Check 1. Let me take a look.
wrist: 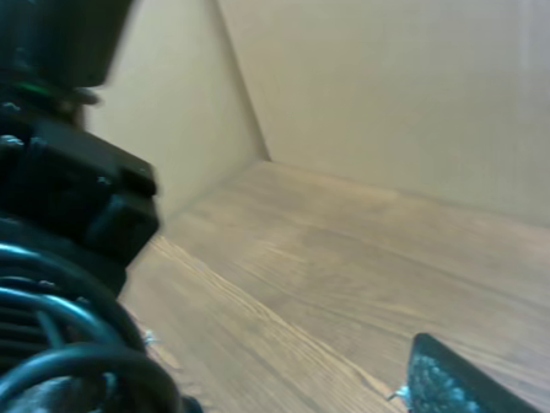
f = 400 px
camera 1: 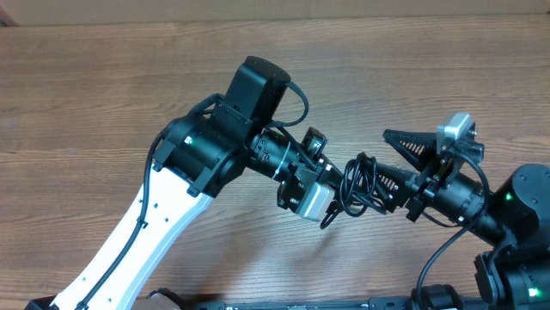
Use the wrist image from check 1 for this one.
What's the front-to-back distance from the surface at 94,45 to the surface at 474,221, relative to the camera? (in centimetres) approx. 51.8 cm
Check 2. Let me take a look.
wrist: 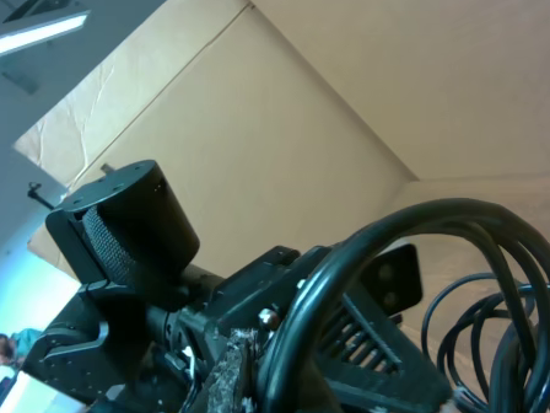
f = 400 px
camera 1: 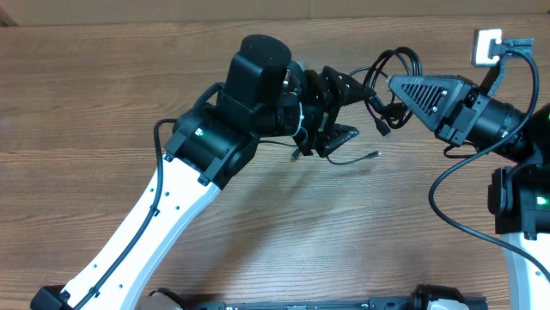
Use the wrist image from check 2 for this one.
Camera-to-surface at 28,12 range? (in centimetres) approx. 315.3 cm
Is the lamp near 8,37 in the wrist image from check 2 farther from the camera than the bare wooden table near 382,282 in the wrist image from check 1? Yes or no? yes
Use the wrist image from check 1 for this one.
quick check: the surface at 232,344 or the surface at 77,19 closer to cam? the surface at 77,19
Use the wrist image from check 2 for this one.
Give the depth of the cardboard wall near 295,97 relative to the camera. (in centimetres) approx. 106.4 cm
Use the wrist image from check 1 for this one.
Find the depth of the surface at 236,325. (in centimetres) approx. 66.7 cm
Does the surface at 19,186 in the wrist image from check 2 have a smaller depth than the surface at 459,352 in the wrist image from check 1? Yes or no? no
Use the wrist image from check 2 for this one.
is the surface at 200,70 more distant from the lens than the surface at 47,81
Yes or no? no
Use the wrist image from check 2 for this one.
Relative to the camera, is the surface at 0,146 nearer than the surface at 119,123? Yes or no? no
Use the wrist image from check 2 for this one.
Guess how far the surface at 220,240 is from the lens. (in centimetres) approx. 102.2 cm
